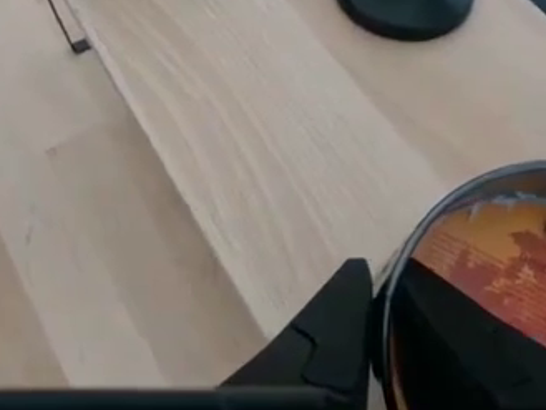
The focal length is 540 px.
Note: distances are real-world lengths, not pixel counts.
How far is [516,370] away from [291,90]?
187 mm

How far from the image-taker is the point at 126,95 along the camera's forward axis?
0.232 metres

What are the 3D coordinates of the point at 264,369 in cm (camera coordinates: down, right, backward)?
(1.9, -0.1, -6.4)

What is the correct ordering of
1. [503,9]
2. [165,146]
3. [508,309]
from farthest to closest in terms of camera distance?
[503,9] → [165,146] → [508,309]

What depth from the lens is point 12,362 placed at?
1.091ft

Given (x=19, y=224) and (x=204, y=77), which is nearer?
(x=204, y=77)

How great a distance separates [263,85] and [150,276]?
0.560 ft

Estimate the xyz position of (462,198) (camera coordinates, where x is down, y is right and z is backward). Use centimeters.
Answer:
(-0.1, 4.1, -11.5)

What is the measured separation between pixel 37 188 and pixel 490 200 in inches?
13.25

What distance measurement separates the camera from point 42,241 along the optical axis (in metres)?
0.366

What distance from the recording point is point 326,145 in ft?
0.725

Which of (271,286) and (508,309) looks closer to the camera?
(508,309)

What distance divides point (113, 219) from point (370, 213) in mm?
218

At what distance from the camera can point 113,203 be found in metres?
0.378

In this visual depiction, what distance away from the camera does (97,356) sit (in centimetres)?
33.3

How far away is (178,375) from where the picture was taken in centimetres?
32.7

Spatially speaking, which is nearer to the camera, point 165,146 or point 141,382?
point 165,146

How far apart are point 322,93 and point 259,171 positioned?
47mm

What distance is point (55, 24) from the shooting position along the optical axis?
450 millimetres

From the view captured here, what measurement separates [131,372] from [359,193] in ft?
0.637

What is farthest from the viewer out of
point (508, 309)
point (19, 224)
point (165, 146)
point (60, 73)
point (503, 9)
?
point (60, 73)

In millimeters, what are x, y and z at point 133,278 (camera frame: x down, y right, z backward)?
(46, -87, -354)

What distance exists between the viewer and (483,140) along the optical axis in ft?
0.725
